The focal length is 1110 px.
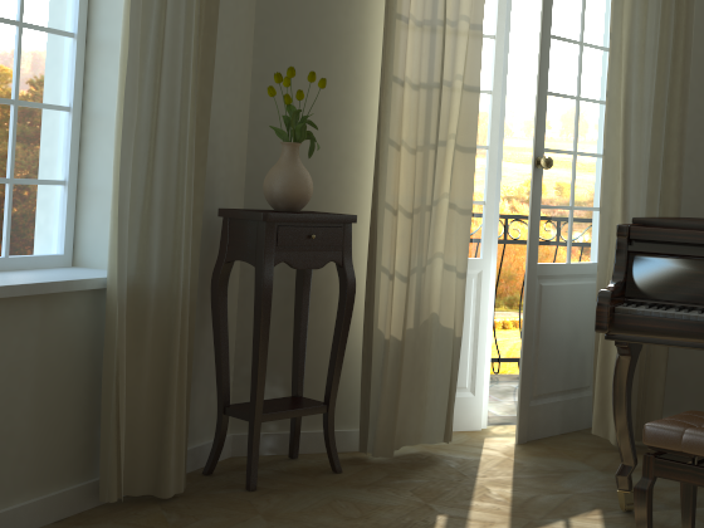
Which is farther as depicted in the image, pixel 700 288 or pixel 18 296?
pixel 700 288

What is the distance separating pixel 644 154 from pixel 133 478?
2848 mm

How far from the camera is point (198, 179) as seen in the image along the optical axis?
4447 millimetres

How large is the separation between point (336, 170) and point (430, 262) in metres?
0.62

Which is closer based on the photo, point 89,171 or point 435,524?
point 435,524

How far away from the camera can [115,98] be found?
446 cm

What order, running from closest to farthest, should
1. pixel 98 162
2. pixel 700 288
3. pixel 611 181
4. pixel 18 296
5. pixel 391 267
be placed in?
pixel 18 296, pixel 700 288, pixel 98 162, pixel 391 267, pixel 611 181

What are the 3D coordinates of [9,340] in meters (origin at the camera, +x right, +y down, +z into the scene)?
(-1.13, 0.25, 3.88)

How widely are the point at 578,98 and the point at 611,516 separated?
7.50ft

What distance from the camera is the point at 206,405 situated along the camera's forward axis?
4.96 meters

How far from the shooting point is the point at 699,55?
5760mm

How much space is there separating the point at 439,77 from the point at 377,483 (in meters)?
1.84

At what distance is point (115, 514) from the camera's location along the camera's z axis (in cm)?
425

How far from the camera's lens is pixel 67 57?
444 centimetres

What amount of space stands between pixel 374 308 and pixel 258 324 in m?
0.72

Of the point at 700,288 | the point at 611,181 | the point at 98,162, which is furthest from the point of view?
the point at 611,181

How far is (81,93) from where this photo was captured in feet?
14.8

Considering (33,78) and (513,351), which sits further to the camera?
(513,351)

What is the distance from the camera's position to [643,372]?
5.65 metres

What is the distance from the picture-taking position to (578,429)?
5973 mm

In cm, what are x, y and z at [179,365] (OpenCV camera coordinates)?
(-66, 38, 441)

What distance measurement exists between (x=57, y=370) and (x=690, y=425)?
2196 mm

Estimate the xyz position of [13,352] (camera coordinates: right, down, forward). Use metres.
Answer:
(-1.13, 0.29, 3.90)
